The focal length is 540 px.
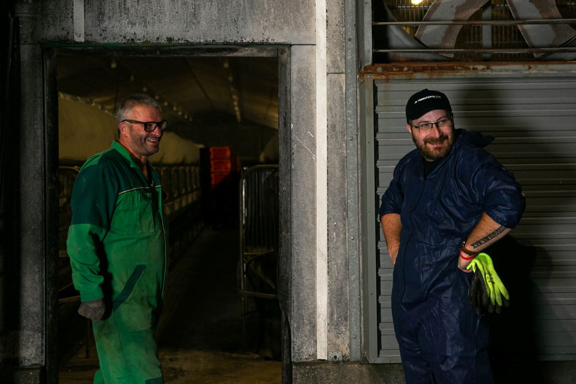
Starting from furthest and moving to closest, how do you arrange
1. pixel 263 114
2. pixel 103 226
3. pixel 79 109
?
pixel 263 114, pixel 79 109, pixel 103 226

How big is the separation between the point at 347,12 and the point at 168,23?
4.36ft

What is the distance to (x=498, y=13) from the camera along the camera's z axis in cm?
435

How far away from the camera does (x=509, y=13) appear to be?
14.4 ft

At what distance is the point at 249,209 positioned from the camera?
8.05m

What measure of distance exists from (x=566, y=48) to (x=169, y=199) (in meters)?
11.6

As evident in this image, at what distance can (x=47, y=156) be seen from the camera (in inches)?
160

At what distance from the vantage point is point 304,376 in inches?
161

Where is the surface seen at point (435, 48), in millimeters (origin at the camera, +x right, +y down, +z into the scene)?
(1109, -1077, 4078)

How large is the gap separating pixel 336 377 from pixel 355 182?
4.83 feet

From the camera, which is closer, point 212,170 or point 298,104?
point 298,104

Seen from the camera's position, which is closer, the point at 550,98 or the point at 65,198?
the point at 550,98

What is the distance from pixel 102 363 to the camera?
10.0 ft

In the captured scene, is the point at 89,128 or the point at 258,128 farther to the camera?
the point at 258,128

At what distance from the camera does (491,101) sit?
3951 mm

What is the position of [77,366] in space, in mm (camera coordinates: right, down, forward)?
(-2153, 1790, 5551)

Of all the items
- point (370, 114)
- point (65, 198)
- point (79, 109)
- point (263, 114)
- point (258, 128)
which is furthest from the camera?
point (258, 128)

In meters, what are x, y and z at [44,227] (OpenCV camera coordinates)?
(-1.82, 0.26, 4.05)

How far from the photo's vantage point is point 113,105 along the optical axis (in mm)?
11969

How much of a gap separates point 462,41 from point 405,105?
36.4 inches

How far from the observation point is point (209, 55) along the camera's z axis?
4.23 meters

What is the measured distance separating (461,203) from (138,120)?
76.4 inches

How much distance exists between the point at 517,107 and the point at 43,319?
3.84m
